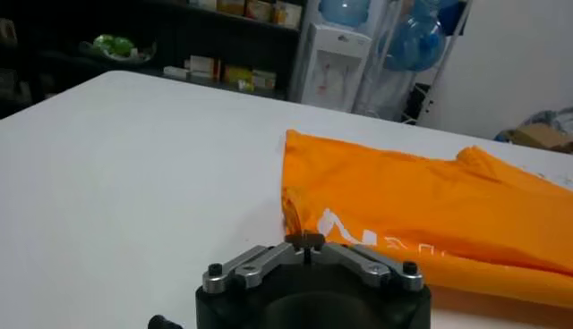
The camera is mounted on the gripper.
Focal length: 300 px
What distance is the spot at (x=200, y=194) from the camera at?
12.6 in
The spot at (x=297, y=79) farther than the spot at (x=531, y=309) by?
57.9 in
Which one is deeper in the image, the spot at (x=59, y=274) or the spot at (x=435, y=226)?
the spot at (x=435, y=226)
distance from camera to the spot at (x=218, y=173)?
14.2 in
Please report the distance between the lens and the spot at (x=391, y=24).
60.7 in
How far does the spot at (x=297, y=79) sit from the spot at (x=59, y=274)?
65.1 in
